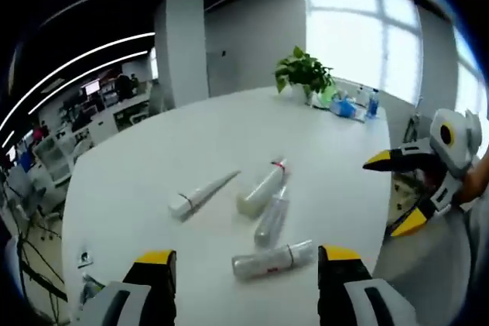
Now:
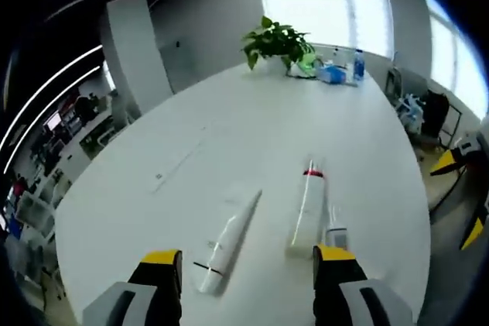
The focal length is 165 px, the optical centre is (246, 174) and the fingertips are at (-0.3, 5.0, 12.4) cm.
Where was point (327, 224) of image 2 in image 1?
[274, 194]
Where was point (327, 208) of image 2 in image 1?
[280, 188]
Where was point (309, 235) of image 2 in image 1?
[259, 198]
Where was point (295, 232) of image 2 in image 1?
[249, 191]
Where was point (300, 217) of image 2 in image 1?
[259, 187]
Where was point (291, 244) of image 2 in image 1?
[245, 199]
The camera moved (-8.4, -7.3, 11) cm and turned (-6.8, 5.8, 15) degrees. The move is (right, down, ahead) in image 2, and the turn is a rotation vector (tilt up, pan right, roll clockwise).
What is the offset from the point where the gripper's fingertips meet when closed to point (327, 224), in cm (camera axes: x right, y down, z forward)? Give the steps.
Same point in image 1: (274, 194)
Lens distortion: too large to triangulate
Depth by eye: about 19.2 cm
Right of the camera: about 10.7 cm
Down from the camera: about 6.7 cm
From the fingertips = (right, down, depth) - fingertips = (10.7, 6.7, 19.2) - (-0.3, 5.0, 12.4) = (11.0, 1.7, 6.8) cm
Between the fingers? no
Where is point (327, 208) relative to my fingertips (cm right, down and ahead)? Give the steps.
Same point in image 1: (280, 188)
Lens distortion: too large to triangulate
Depth by eye: about 21.5 cm
Right of the camera: about 11.8 cm
Down from the camera: about 5.0 cm
From the fingertips = (right, down, depth) - fingertips = (11.8, 5.0, 21.5) - (-0.3, 5.0, 12.4) = (12.1, 0.0, 9.1) cm
Between the fingers? no
